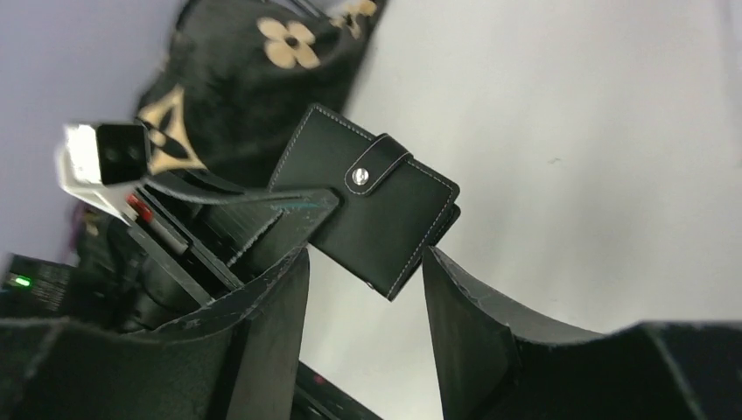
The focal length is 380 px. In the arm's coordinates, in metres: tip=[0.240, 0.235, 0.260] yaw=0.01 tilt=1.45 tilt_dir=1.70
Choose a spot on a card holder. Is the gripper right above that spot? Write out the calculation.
Card holder: pixel (397, 212)
Where the gripper would land: (588, 340)
Error right in the picture ≈ -0.025 m
Error up in the picture ≈ 0.049 m
Picture right, in the arm's axes = (cos(yaw), sin(yaw)) = (cos(0.01), sin(0.01)) = (1.000, 0.010)
Picture up, in the arm's axes = (-sin(yaw), cos(yaw)) = (-0.010, 1.000)
Move = error right · picture right + error up · picture up = -0.025 · (1.000, 0.010) + 0.049 · (-0.010, 1.000) = (-0.025, 0.049) m
New position = tip + move = (0.240, 0.235) + (-0.025, 0.049) = (0.215, 0.284) m
Length of the move = √((-0.025)² + 0.049²) = 0.055 m
Lined up (within 0.02 m)? 0.055 ≥ 0.02, so no
